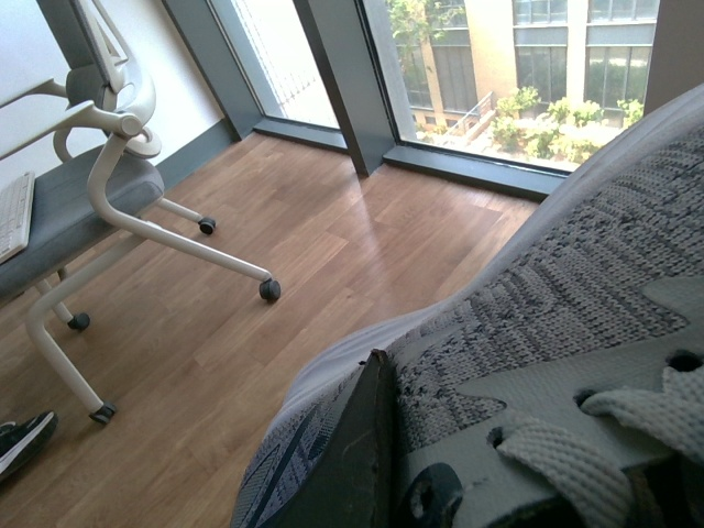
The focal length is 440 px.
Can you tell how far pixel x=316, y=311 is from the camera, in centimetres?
Approximately 112.7cm.
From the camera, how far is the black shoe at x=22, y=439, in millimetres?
Approximately 1067mm.
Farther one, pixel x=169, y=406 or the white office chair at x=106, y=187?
Pixel x=169, y=406.
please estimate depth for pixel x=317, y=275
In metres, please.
Approximately 1.228m.
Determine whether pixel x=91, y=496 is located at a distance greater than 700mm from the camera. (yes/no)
Yes.
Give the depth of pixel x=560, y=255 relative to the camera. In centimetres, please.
Approximately 9.0cm.
